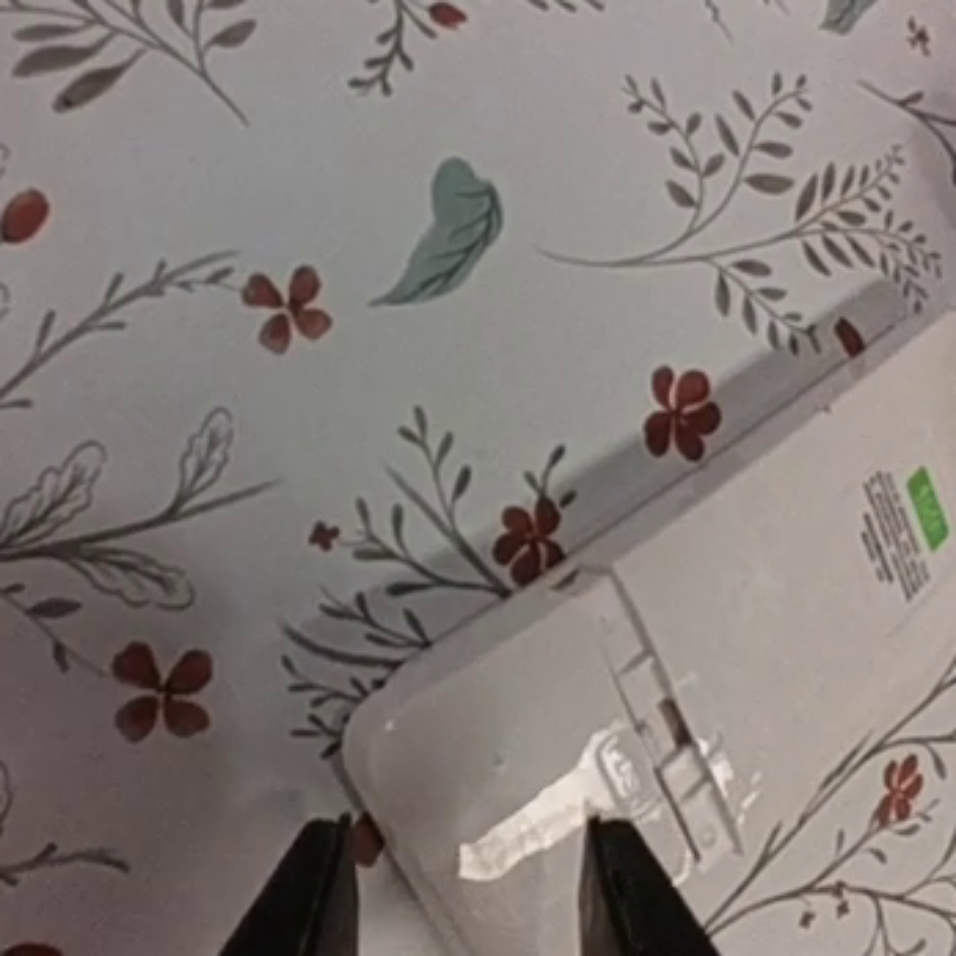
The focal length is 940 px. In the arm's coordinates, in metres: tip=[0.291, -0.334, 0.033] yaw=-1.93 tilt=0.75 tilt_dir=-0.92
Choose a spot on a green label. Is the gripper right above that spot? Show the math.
Green label: pixel (932, 508)
Going straight down, the gripper lands at: (405, 823)
Error right in the image ≈ 0.101 m
Error up in the image ≈ 0.040 m
Image right, in the arm's axes = (cos(yaw), sin(yaw)) = (cos(-1.93), sin(-1.93)) = (-0.352, -0.936)
Image up, in the arm's axes = (-sin(yaw), cos(yaw)) = (0.936, -0.352)
Move = error right · image right + error up · image up = 0.101 · (-0.352, -0.936) + 0.040 · (0.936, -0.352) = (0.002, -0.109) m
Target = tip + move = (0.291, -0.334) + (0.002, -0.109) = (0.293, -0.443) m
Distance to move = √(0.002² + (-0.109)²) = 0.109 m
Lined up (within 0.02 m)? 0.109 ≥ 0.02, so no
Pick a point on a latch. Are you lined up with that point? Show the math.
Latch: pixel (670, 750)
Going straight down, the gripper lands at: (405, 823)
Error right in the image ≈ 0.041 m
Error up in the image ≈ 0.005 m
Image right, in the arm's axes = (cos(yaw), sin(yaw)) = (cos(-1.93), sin(-1.93)) = (-0.352, -0.936)
Image up, in the arm's axes = (-sin(yaw), cos(yaw)) = (0.936, -0.352)
Move = error right · image right + error up · image up = 0.041 · (-0.352, -0.936) + 0.005 · (0.936, -0.352) = (-0.010, -0.040) m
Target = tip + move = (0.291, -0.334) + (-0.010, -0.040) = (0.281, -0.374) m
Distance to move = √((-0.010)² + (-0.040)²) = 0.041 m
Lined up (within 0.02 m)? 0.041 ≥ 0.02, so no
